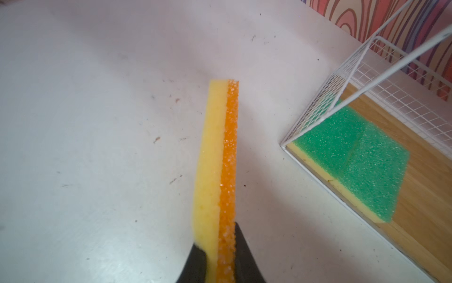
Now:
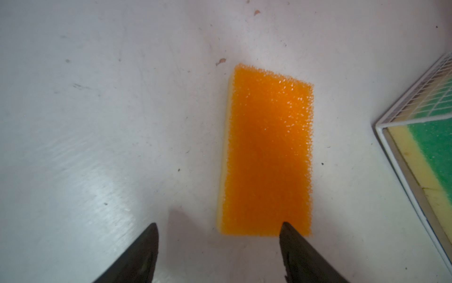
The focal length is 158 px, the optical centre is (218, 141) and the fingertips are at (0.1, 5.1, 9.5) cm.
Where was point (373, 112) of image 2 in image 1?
[278, 135]
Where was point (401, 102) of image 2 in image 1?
[298, 122]
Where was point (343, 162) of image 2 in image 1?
[262, 179]
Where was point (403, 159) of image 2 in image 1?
[306, 164]
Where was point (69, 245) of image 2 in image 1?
out of view
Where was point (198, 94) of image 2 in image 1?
[143, 165]
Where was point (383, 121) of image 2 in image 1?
[285, 140]
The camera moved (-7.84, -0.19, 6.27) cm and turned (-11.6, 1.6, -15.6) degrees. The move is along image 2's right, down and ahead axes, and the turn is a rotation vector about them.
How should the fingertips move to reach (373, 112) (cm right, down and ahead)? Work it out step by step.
Same point in image 1: (278, 135)
Lens distortion: small
Without the rotation = (278, 135) rotated by (11.6, -1.6, 15.6) degrees = (278, 119)
Shift in x = 278 - 373 = -95 px
Pixels from centre = 278 - 218 = 60 px
Depth = (focal length · move right - pixels from centre · move ahead) / shift = (158 · (-7.84) - 60 · 6.27) / (-95) = (-1238.72 - 376.2) / (-95) = -1614.92 / (-95) = 17.0 cm
Right of the camera ≈ 16.7 cm
Down from the camera ≈ -2.9 cm
Offset = (right, down, depth) - fingertips = (16.7, -2.9, 17.0) - (0.1, 5.1, 9.5) = (16.6, -8.0, 7.5) cm
Between the fingers? no
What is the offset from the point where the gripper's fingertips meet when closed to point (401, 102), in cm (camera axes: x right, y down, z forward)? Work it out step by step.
Same point in image 1: (298, 122)
Lens distortion: small
Without the rotation = (298, 122) rotated by (11.6, -1.6, 15.6) degrees = (302, 112)
Shift in x = 302 - 401 = -99 px
Pixels from centre = 302 - 218 = 84 px
Depth = (focal length · move right - pixels from centre · move ahead) / shift = (158 · (-7.84) - 84 · 6.27) / (-99) = (-1238.72 - 526.68) / (-99) = -1765.4 / (-99) = 17.8 cm
Right of the camera ≈ 20.7 cm
Down from the camera ≈ -4.1 cm
Offset = (right, down, depth) - fingertips = (20.7, -4.1, 17.8) - (0.1, 5.1, 9.5) = (20.6, -9.2, 8.3) cm
Between the fingers? no
